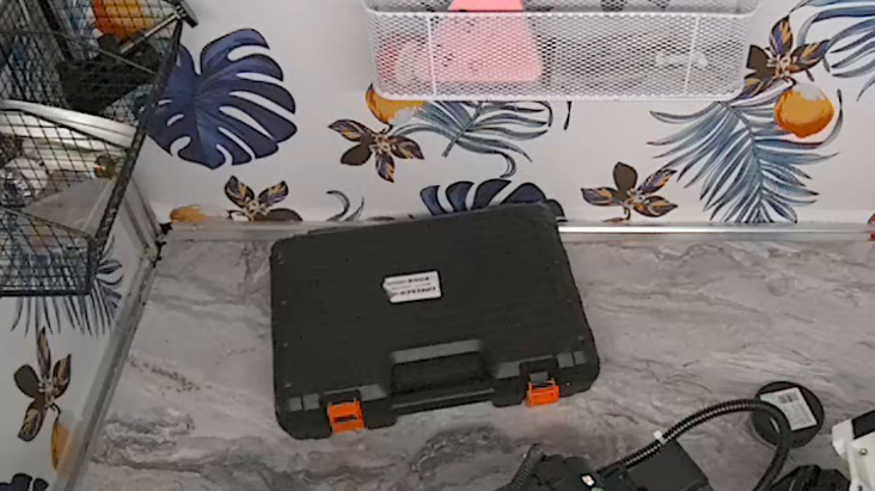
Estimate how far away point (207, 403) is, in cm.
107.0
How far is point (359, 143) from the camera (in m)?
1.175
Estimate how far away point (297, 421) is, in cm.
99.3
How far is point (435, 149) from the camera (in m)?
1.184
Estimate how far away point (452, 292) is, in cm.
107.6
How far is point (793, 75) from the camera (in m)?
1.084
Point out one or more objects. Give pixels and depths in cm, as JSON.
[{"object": "black plastic tool case", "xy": [373, 324], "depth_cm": 108.2}, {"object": "black wire basket", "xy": [2, 167], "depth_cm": 85.3}, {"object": "pink triangle item", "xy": [485, 30], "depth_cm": 93.9}]
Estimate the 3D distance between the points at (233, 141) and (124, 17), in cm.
23.0
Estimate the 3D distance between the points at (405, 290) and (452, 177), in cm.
22.2
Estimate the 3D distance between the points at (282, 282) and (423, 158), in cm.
25.6
